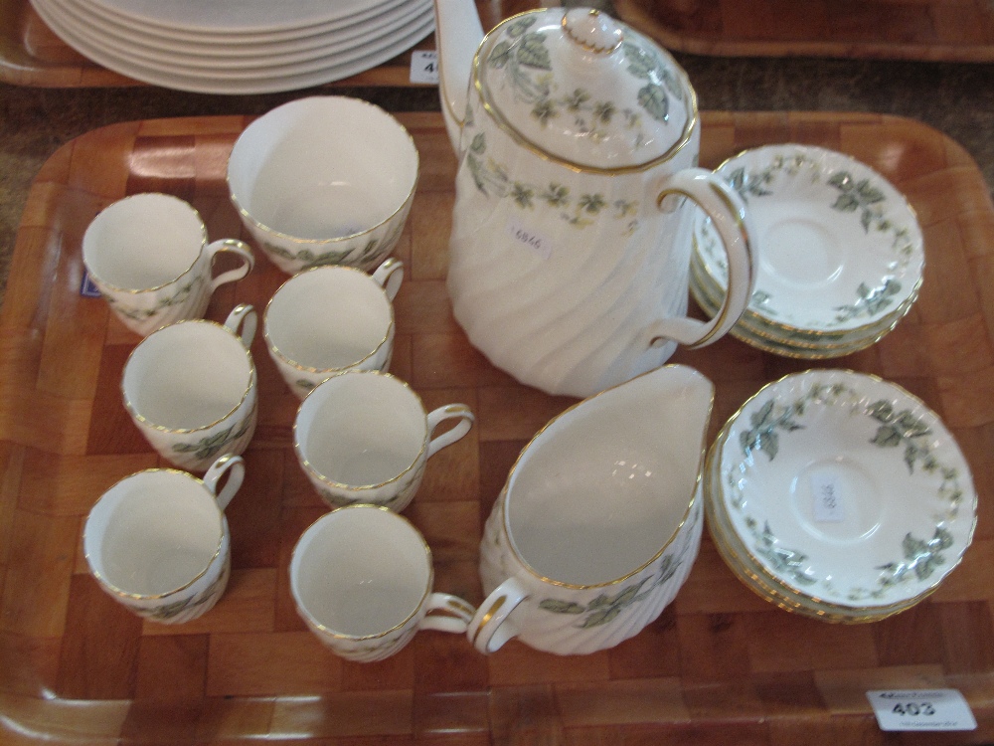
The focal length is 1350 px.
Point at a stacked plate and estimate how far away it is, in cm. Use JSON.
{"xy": [838, 497], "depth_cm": 60.4}
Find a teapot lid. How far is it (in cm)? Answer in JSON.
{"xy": [584, 88], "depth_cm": 51.0}
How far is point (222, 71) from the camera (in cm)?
70.3
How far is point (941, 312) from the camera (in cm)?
65.7
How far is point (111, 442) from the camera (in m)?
0.60
